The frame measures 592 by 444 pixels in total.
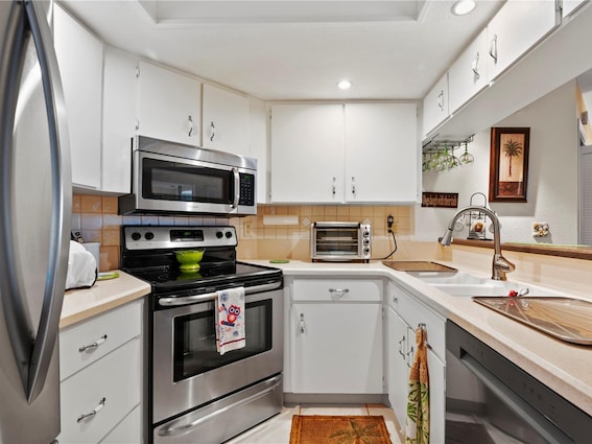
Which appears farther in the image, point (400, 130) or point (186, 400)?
point (400, 130)

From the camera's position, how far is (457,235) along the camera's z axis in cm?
231

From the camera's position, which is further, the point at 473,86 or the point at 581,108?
the point at 473,86

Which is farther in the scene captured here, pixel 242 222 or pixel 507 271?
pixel 242 222

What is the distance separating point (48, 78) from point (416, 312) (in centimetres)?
148

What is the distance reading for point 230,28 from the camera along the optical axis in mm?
1569

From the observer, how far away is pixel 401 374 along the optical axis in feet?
5.43

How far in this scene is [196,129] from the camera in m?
2.06

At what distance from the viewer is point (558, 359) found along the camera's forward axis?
619 millimetres

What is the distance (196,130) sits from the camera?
2.06m

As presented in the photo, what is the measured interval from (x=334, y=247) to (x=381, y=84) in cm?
121

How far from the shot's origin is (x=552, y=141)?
1.43m

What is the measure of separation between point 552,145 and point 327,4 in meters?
1.26

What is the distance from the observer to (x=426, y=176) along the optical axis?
245 centimetres

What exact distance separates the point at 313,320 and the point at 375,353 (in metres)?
0.46

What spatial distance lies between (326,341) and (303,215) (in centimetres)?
103

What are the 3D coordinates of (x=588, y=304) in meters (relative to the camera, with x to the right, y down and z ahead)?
(1.03, 0.29, 1.05)

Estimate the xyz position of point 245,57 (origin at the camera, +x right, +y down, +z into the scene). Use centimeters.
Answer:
(-29, -95, 183)

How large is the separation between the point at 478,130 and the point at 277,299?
1.70 meters

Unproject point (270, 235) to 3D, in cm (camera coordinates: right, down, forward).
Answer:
(-21, 12, 265)

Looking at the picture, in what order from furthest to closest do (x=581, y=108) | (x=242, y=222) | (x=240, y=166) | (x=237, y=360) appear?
(x=242, y=222) → (x=240, y=166) → (x=237, y=360) → (x=581, y=108)

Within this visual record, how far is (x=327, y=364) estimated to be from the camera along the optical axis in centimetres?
204

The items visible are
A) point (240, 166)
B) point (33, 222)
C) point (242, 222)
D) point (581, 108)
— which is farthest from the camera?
point (242, 222)
